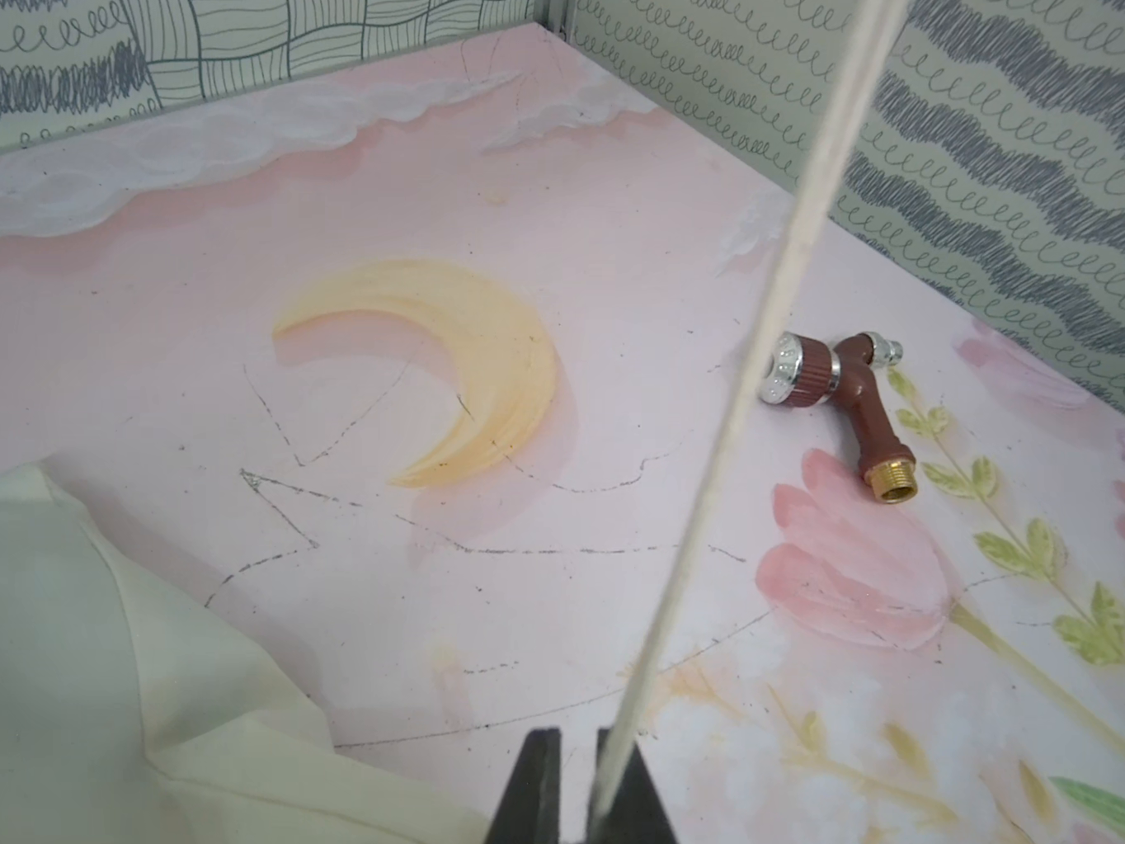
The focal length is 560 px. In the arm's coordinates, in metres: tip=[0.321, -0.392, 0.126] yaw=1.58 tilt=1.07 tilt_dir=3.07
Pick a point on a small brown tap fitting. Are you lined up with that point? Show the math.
Small brown tap fitting: at (816, 370)
Going straight down, the gripper lands at: (528, 806)
Gap right in the picture ≈ 0.149 m
Gap up in the picture ≈ 0.193 m
Picture right, in the arm's axes = (cos(yaw), sin(yaw)) = (cos(1.58), sin(1.58)) = (-0.009, 1.000)
Picture up, in the arm's axes = (-sin(yaw), cos(yaw)) = (-1.000, -0.009)
Move = gap right × picture right + gap up × picture up = 0.149 × (-0.009, 1.000) + 0.193 × (-1.000, -0.009) = (-0.194, 0.147) m
Goal = tip + move = (0.321, -0.392) + (-0.194, 0.147) = (0.127, -0.245) m
Length of the move = √((-0.194)² + 0.147²) = 0.243 m
Lined up (within 0.02 m)? 0.243 ≥ 0.02, so no
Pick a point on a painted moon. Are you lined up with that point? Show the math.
Painted moon: at (492, 332)
Going straight down, the gripper lands at: (528, 806)
Gap right in the picture ≈ -0.031 m
Gap up in the picture ≈ 0.220 m
Picture right, in the arm's axes = (cos(yaw), sin(yaw)) = (cos(1.58), sin(1.58)) = (-0.009, 1.000)
Picture up, in the arm's axes = (-sin(yaw), cos(yaw)) = (-1.000, -0.009)
Move = gap right × picture right + gap up × picture up = -0.031 × (-0.009, 1.000) + 0.220 × (-1.000, -0.009) = (-0.220, -0.033) m
Goal = tip + move = (0.321, -0.392) + (-0.220, -0.033) = (0.101, -0.425) m
Length of the move = √((-0.220)² + (-0.033)²) = 0.222 m
Lined up (within 0.02 m)? 0.222 ≥ 0.02, so no
